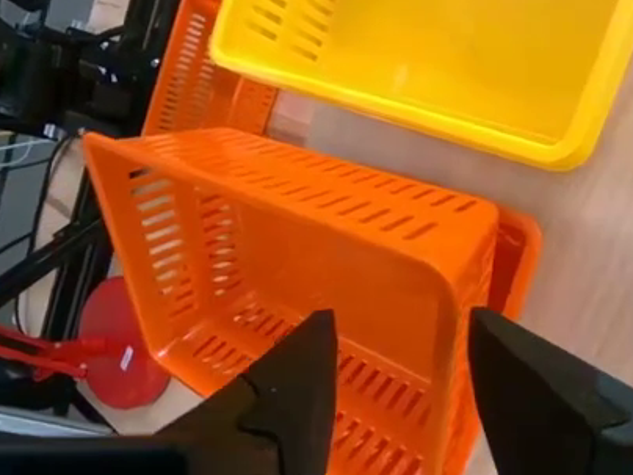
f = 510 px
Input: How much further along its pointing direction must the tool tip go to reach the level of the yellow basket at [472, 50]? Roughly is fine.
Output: 14cm or so.
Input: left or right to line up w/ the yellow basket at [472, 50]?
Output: right
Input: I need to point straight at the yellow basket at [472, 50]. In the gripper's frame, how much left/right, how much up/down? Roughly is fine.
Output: Go 4cm right and 6cm up.
